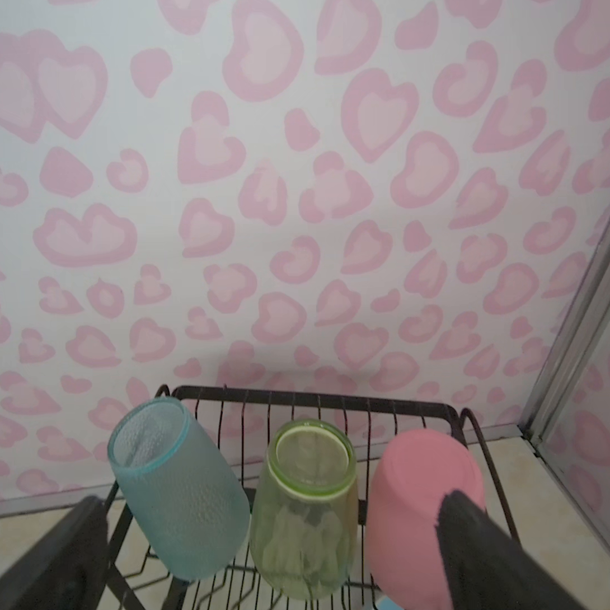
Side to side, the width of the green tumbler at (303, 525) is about 7.2cm.
